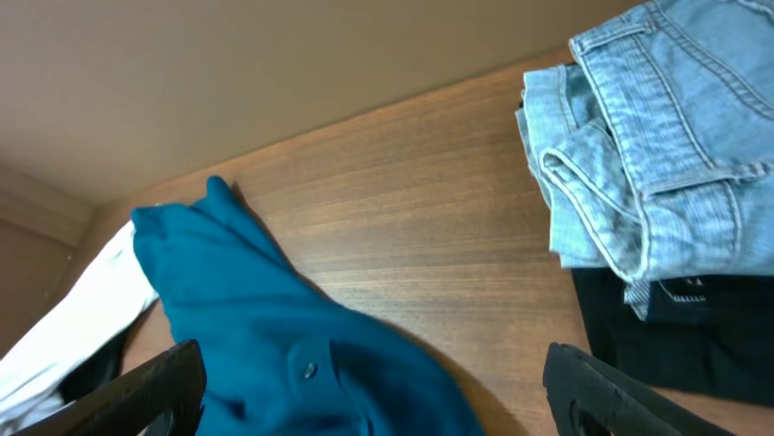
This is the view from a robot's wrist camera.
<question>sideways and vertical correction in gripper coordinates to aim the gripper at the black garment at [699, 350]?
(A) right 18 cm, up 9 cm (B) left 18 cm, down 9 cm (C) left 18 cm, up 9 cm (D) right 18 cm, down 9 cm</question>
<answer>D</answer>
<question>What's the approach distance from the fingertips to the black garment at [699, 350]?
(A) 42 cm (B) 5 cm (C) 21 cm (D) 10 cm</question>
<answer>D</answer>
